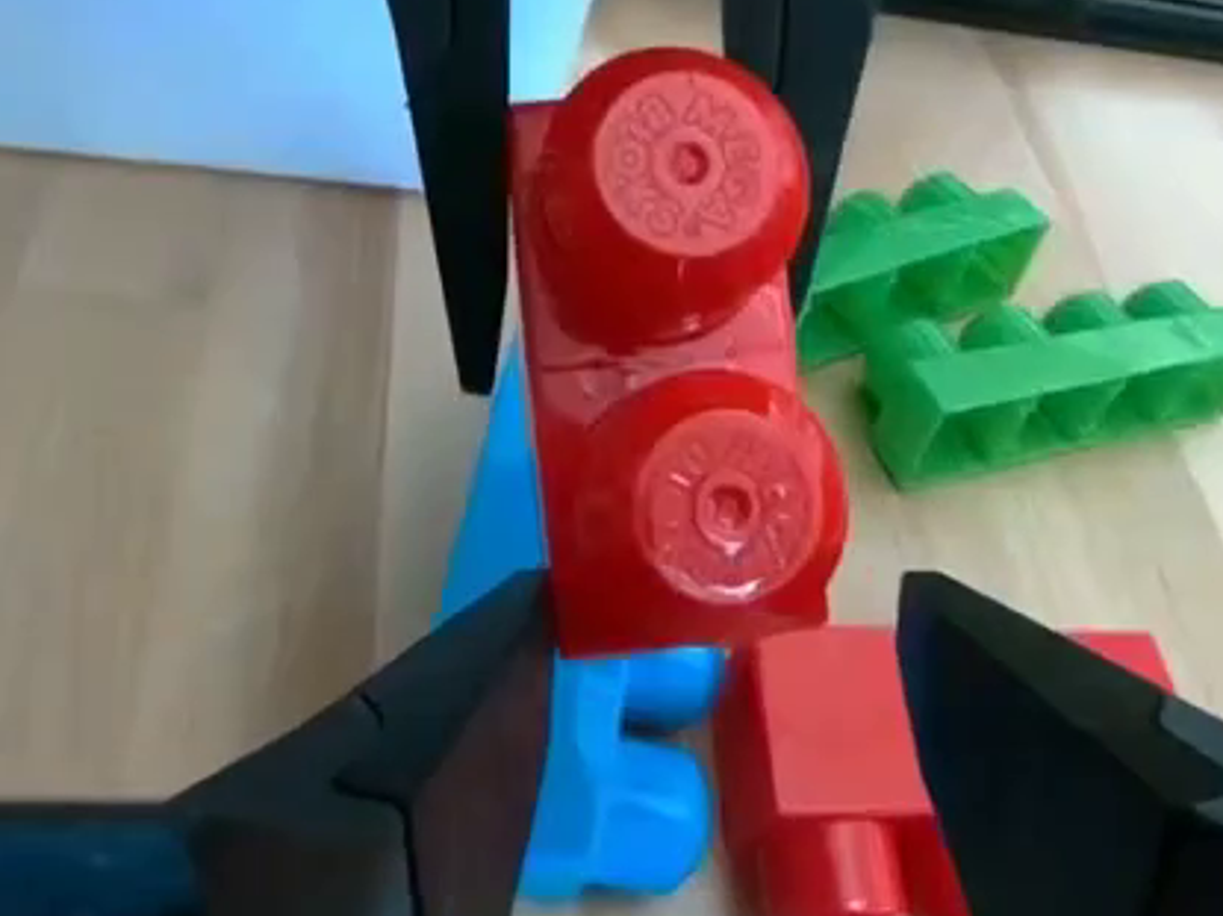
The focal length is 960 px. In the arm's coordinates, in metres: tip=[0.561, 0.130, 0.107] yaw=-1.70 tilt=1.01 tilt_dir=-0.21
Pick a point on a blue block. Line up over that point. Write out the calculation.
Blue block: at (620, 820)
Spot straight below the gripper: (727, 601)
Error right in the image: about -0.003 m
Error up in the image: about -0.004 m
Image right, in the arm's axes = (cos(yaw), sin(yaw)) = (cos(-1.70), sin(-1.70)) = (-0.129, -0.992)
Image up, in the arm's axes = (-sin(yaw), cos(yaw)) = (0.992, -0.129)
Move = error right * image right + error up * image up = -0.003 * (-0.129, -0.992) + (-0.004) * (0.992, -0.129) = (-0.004, 0.003) m
New position = tip + move = (0.561, 0.130) + (-0.004, 0.003) = (0.557, 0.133) m
Length of the move = sqrt((-0.004)^2 + 0.003^2) = 0.005 m
Lined up before moving (within 0.02 m)? 0.005 < 0.02, so yes
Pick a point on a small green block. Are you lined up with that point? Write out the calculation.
Small green block: at (1139, 366)
Spot straight below the gripper: (727, 601)
Error right in the image: about 0.137 m
Error up in the image: about 0.121 m
Image right, in the arm's axes = (cos(yaw), sin(yaw)) = (cos(-1.70), sin(-1.70)) = (-0.129, -0.992)
Image up, in the arm's axes = (-sin(yaw), cos(yaw)) = (0.992, -0.129)
Move = error right * image right + error up * image up = 0.137 * (-0.129, -0.992) + 0.121 * (0.992, -0.129) = (0.102, -0.152) m
New position = tip + move = (0.561, 0.130) + (0.102, -0.152) = (0.663, -0.022) m
Length of the move = sqrt(0.102^2 + (-0.152)^2) = 0.183 m
Lined up (within 0.02 m)? 0.183 >= 0.02, so no
